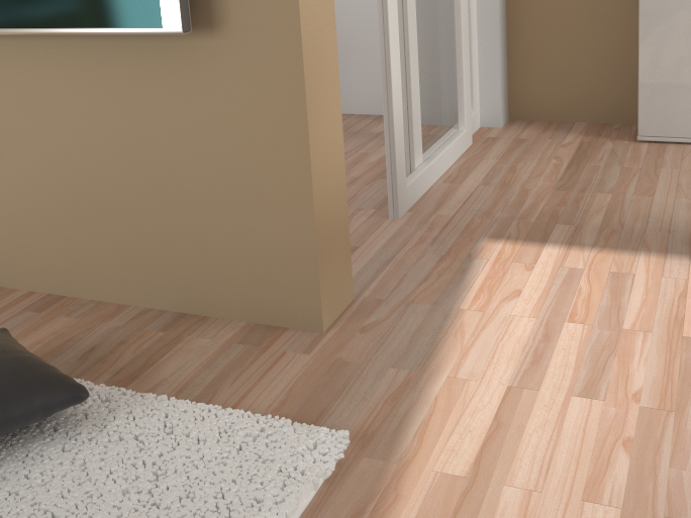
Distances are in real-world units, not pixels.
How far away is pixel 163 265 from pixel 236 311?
0.30m

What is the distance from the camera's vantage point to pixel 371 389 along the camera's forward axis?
2.55 metres

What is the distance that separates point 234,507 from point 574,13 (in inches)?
144

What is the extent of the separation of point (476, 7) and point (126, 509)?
355cm

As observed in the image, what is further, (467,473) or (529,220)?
(529,220)

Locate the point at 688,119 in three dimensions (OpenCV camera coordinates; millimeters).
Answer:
(1734, -698, 4447)

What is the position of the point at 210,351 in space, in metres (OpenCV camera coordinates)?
(-0.41, 0.28, 2.81)

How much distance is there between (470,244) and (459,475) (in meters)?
1.40

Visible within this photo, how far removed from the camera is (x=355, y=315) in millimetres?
2971

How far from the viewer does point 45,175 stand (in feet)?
10.1

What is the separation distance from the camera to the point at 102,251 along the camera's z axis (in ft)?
10.2

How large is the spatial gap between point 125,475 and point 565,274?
1660 millimetres

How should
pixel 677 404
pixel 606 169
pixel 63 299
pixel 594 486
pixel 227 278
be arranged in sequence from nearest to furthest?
pixel 594 486
pixel 677 404
pixel 227 278
pixel 63 299
pixel 606 169

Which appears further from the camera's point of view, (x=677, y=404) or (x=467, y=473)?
(x=677, y=404)

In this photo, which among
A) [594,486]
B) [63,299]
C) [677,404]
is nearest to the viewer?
[594,486]

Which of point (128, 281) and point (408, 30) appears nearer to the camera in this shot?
point (128, 281)

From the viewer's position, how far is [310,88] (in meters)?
2.60

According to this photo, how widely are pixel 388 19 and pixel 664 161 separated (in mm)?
1668

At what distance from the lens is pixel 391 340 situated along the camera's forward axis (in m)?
2.80

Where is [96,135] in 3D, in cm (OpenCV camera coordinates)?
(-83, -41, 294)

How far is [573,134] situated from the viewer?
481cm

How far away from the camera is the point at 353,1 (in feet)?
17.3

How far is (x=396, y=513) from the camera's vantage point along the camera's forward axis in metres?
2.08
